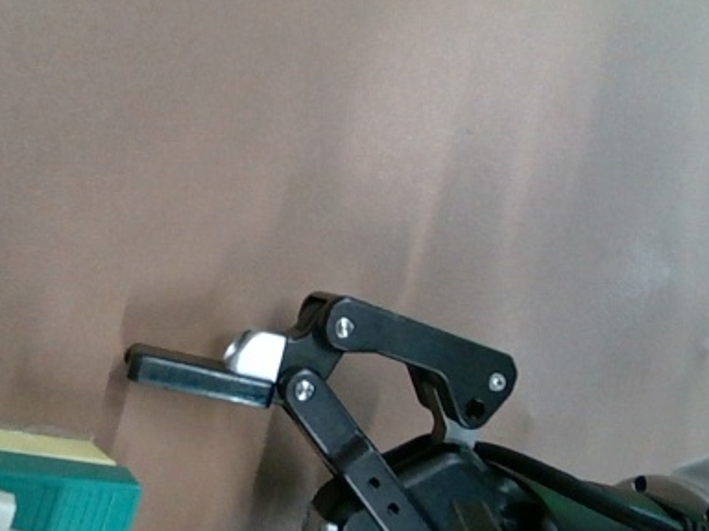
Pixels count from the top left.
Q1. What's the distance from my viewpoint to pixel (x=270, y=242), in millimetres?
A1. 222 mm

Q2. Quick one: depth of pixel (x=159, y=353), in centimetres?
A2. 18.3 cm

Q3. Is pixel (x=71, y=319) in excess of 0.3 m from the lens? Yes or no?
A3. no

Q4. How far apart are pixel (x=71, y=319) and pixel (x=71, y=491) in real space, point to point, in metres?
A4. 0.047 m

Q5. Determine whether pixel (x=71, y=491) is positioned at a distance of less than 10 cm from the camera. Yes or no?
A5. no

